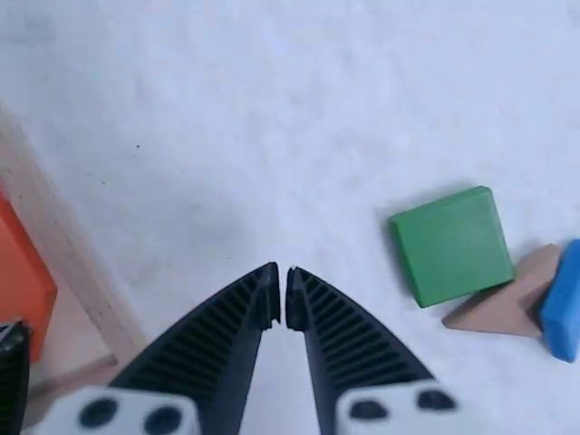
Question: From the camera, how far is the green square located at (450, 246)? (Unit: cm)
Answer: about 15.2 cm

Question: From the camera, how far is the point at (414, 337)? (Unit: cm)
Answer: about 17.0 cm

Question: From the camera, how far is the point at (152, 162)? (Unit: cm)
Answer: about 16.2 cm

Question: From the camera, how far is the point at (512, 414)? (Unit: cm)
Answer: about 17.6 cm

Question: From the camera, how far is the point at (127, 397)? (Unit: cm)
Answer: about 7.7 cm

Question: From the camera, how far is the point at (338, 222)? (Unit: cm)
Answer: about 16.2 cm

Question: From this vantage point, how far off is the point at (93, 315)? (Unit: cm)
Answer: about 17.5 cm

